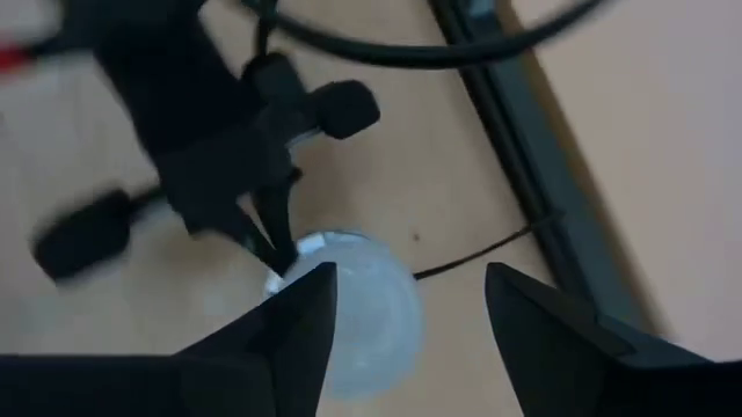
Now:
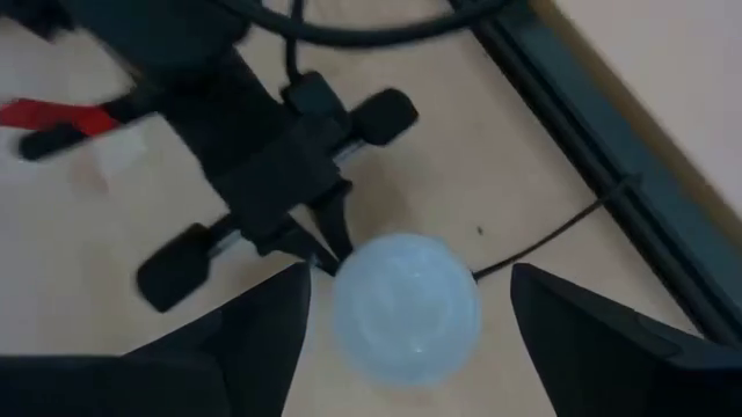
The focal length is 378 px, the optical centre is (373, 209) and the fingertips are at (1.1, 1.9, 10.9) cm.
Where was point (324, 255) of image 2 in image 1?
[260, 241]
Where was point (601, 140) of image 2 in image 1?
[540, 173]
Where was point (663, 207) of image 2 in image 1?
[578, 245]
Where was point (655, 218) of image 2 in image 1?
[570, 255]
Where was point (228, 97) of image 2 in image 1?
[181, 58]
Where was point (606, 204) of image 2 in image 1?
[534, 232]
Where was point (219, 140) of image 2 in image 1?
[162, 106]
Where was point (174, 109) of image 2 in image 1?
[114, 64]
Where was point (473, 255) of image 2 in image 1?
[407, 260]
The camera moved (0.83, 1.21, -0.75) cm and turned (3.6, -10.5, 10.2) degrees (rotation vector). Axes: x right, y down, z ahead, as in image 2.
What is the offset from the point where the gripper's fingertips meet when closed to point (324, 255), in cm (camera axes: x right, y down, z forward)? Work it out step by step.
Match in image 1: (260, 241)
Lens distortion: small
With the camera's turn undone = (260, 241) rotated by (-3.6, 10.5, -10.2) degrees = (341, 276)
Parallax in y = 276 − 255 = 21 px
Pixels from centre = 276 − 209 = 67 px
Depth = (focal length × move down − pixels from centre × move ahead) / parallax = (378 × 1.21 − 67 × (-0.75)) / 21 = (457.38 − (-50.25)) / 21 = 507.63 / 21 = 24.2 cm
Right of the camera = (x − centre x) × depth / focal length = (324 − 373) × 24.2 / 378 = -3.1 cm
Down from the camera = (y − centre y) × depth / focal length = (255 − 209) × 24.2 / 378 = 2.9 cm
From the fingertips = (right, down, depth) − fingertips = (-3.1, 2.9, 24.2) − (1.1, 1.9, 10.9) = (-4.2, 1.0, 13.3) cm
Between the fingers? no
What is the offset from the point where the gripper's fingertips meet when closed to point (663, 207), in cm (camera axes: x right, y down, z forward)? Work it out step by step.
Match in image 1: (578, 245)
Lens distortion: small, but the point shifts too little to triangulate reliably
Depth ≈ 26.0 cm
Right of the camera ≈ 20.2 cm
Down from the camera ≈ -0.1 cm
From the fingertips = (right, down, depth) − fingertips = (20.2, -0.1, 26.0) − (1.1, 1.9, 10.9) = (19.1, -2.0, 15.1) cm
Between the fingers? no
